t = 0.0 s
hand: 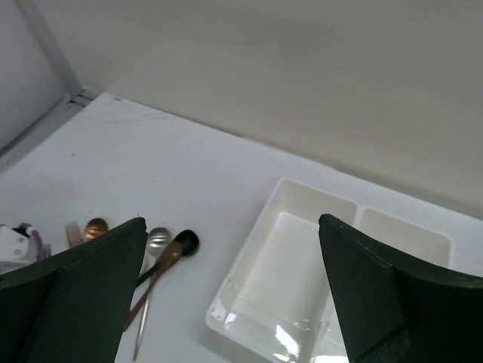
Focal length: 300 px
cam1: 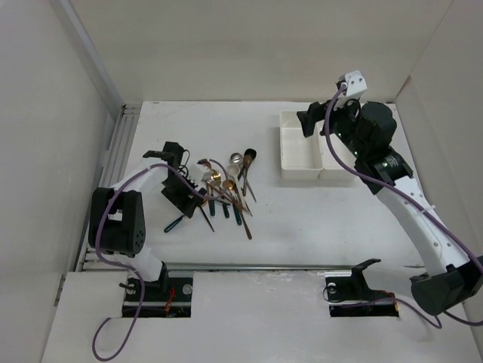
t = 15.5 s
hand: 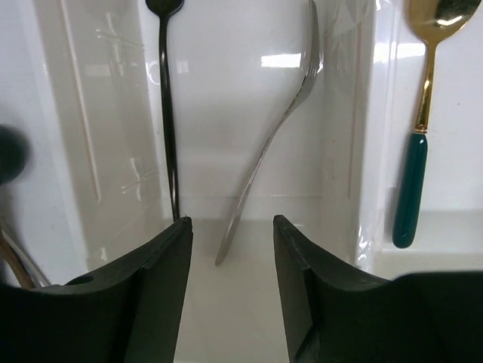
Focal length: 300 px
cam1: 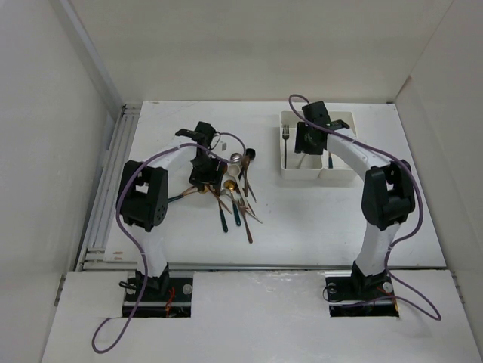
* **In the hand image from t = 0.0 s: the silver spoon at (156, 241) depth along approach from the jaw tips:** 18 centimetres
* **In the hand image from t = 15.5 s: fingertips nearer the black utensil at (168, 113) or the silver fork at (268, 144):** the silver fork
